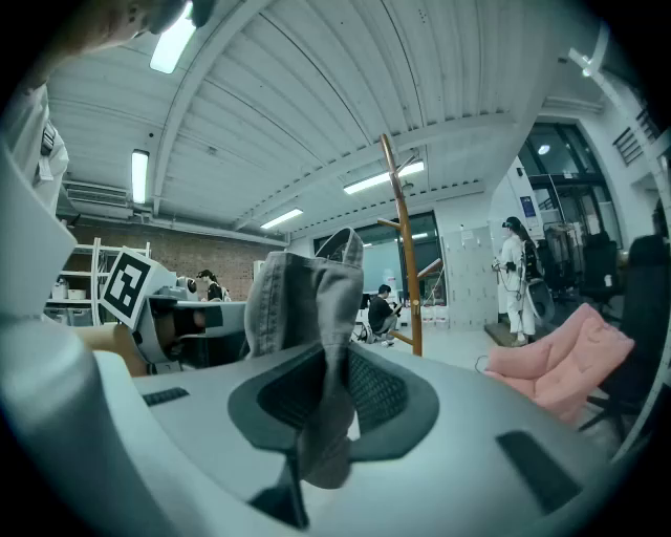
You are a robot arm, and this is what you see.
Roughly how far is the pole at x=410, y=252 from the point at x=380, y=164 in the actual scene (feet)? Approx. 7.5 feet.
Need depth of the point at x=467, y=270 from the camera. [feet] Approx. 7.3 feet.
When you look at this picture and think about how far things are from the camera, which would you say is nearer, the point at x=433, y=232 or the pole at x=410, y=252? The pole at x=410, y=252.
